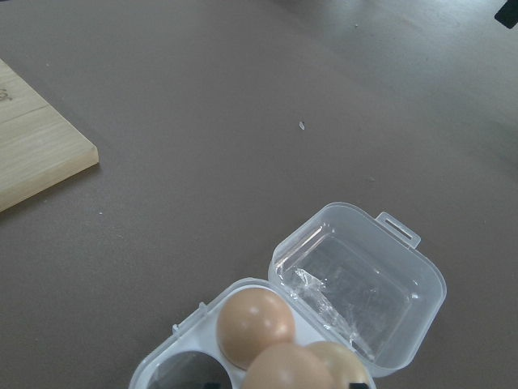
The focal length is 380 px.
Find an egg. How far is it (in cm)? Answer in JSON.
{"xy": [256, 320], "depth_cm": 18.5}
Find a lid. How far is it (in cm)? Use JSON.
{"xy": [353, 267], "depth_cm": 28.6}
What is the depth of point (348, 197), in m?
0.338
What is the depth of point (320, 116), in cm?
40.9
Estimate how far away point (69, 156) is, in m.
0.283
